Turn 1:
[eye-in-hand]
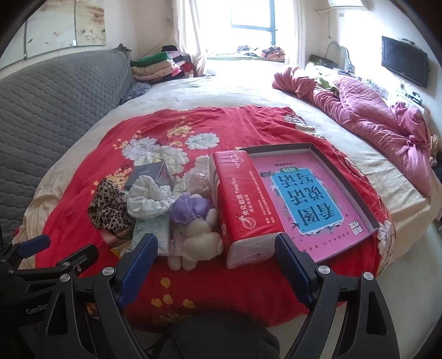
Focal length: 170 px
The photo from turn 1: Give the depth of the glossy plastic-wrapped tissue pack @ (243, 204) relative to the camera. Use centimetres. 21.9
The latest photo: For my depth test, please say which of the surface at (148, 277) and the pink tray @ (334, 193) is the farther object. pink tray @ (334, 193)
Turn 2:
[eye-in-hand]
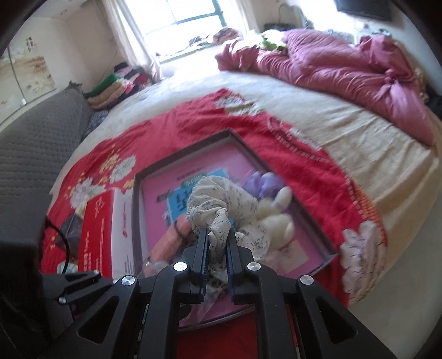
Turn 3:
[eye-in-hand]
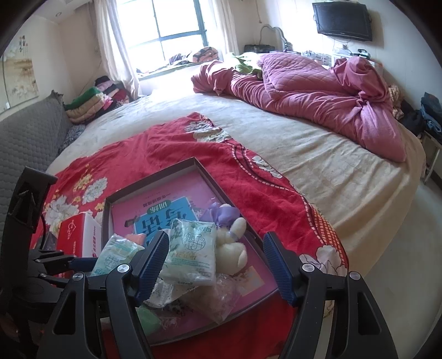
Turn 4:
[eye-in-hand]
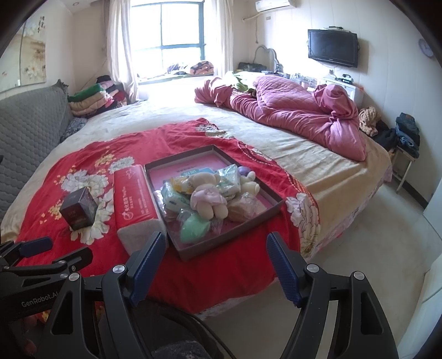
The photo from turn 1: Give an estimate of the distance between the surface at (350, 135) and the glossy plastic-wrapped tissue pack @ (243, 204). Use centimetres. 68.6
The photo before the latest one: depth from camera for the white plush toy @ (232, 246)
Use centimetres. 19.4
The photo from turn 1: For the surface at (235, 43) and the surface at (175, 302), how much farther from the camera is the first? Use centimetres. 224.0
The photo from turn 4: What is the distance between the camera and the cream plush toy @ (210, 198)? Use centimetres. 27.0
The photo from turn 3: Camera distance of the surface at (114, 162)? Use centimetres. 50.6
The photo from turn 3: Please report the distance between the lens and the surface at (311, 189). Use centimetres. 28.5
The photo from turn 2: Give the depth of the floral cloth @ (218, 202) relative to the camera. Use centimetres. 13.7
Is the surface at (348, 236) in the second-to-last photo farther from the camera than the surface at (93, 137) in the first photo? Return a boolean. false
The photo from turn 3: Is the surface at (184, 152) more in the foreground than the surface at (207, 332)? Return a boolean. false
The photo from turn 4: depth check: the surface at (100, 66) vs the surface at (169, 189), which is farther surface at (100, 66)
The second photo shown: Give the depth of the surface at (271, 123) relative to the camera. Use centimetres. 34.7
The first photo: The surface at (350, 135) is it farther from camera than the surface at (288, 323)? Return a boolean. true
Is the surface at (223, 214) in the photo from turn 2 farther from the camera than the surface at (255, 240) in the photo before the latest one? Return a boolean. false
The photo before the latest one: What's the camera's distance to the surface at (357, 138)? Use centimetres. 36.6
